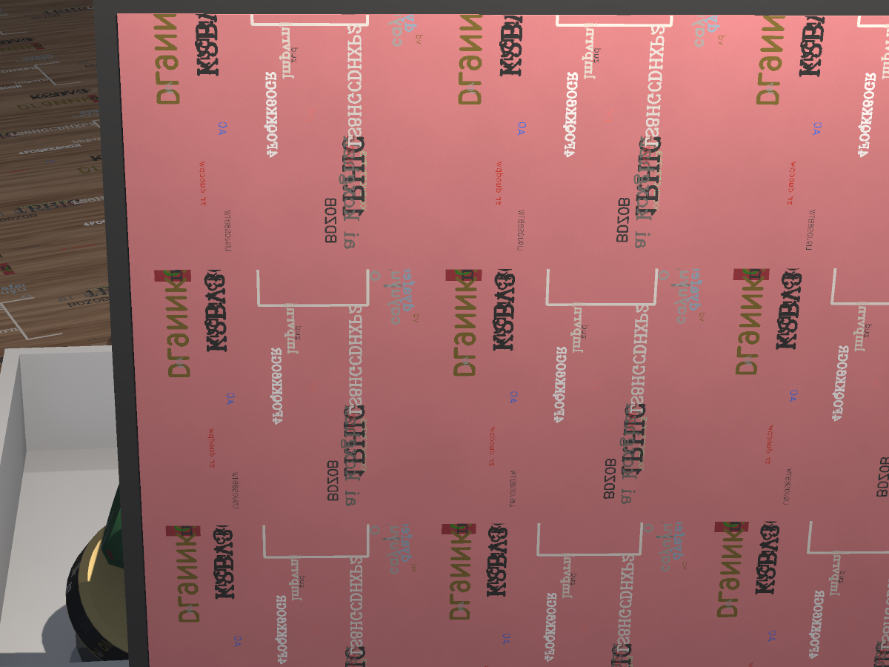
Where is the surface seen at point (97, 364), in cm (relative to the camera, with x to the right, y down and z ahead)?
(-23.2, 2.1, 142.9)

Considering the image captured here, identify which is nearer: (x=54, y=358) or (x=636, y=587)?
(x=636, y=587)

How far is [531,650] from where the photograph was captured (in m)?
0.946

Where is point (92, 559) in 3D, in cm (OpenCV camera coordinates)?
(-19.3, 12.3, 116.9)

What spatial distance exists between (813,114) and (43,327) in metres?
0.921

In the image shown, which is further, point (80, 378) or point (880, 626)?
point (80, 378)

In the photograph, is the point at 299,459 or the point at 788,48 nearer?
the point at 788,48

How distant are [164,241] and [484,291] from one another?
0.132 meters

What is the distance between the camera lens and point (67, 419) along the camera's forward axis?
1443 mm

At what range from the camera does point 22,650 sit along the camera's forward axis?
1223 millimetres

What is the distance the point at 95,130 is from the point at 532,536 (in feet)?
4.094

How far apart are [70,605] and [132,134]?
16.36 inches

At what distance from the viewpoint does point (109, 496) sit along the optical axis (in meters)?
1.392

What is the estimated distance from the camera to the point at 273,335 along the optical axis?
2.884 feet

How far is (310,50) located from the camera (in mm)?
830

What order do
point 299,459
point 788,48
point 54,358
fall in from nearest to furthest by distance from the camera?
point 788,48, point 299,459, point 54,358

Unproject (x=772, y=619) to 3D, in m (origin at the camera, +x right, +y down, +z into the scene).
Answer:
(0.145, 0.126, 0.944)

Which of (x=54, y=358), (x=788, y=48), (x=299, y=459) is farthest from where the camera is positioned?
(x=54, y=358)

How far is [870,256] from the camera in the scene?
0.875 meters

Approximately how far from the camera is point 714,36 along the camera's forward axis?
0.835m

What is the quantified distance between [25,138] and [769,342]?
1.295 meters

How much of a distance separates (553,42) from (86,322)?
889 millimetres

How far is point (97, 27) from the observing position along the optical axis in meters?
0.824
